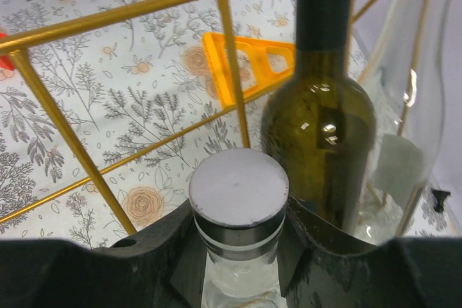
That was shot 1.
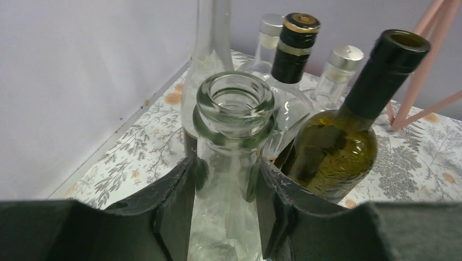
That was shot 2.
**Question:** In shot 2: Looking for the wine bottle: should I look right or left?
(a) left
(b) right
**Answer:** b

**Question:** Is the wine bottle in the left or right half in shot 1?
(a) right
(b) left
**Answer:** a

